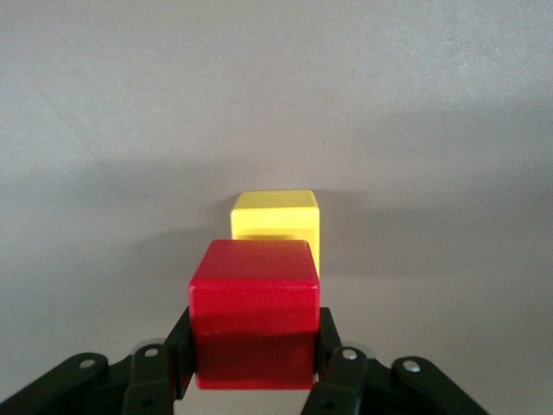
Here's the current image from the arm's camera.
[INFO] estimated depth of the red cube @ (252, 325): 13cm
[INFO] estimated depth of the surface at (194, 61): 22cm
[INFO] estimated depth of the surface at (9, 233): 26cm
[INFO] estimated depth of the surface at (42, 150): 24cm
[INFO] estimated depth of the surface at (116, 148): 24cm
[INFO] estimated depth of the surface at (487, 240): 24cm
